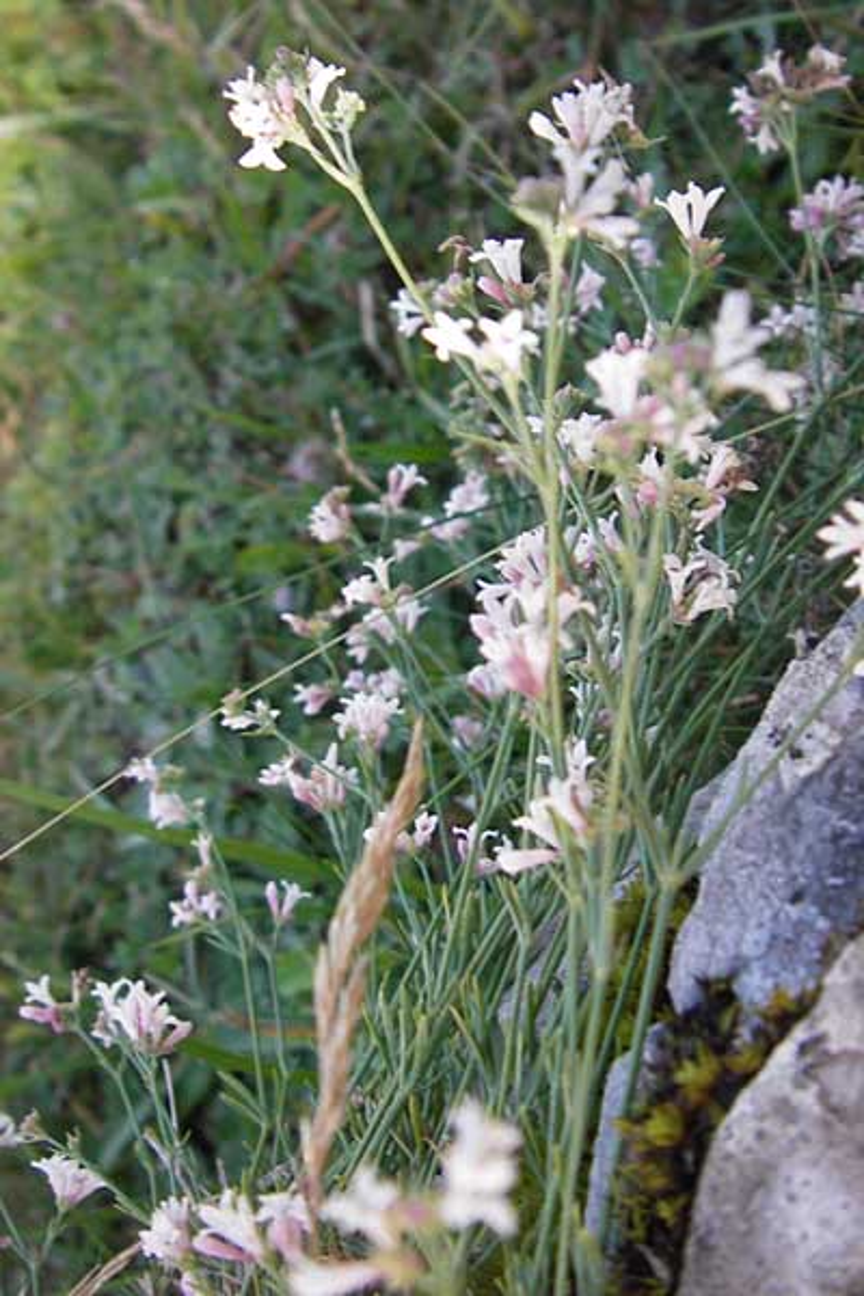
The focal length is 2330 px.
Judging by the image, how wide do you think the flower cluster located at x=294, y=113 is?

about 2 cm

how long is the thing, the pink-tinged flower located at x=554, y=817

about 2 cm

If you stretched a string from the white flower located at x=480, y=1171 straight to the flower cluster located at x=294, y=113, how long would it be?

about 20 cm

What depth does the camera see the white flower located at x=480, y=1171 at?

about 28 cm

